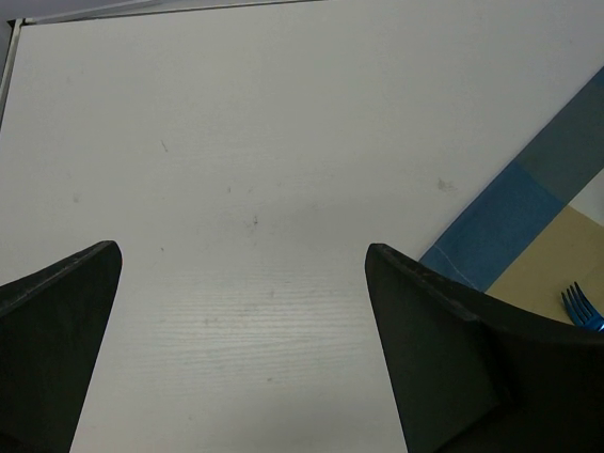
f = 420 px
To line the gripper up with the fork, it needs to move 11 inches to the right.
